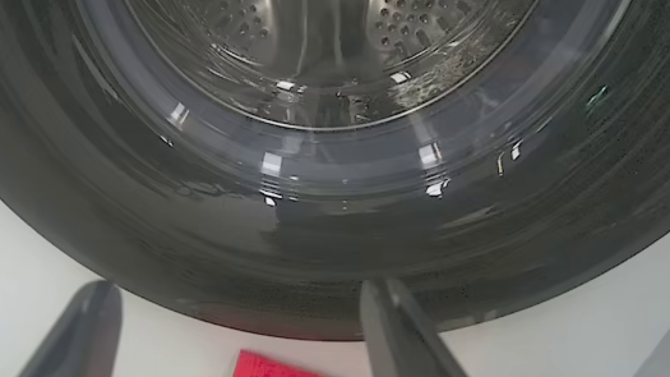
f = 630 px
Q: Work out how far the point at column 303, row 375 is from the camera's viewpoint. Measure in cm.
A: 48.9cm
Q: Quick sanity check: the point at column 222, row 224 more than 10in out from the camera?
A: Yes
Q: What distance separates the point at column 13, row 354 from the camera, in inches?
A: 19.2in
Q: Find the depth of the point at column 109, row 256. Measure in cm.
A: 38.9cm
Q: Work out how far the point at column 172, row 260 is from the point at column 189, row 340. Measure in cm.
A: 11.9cm
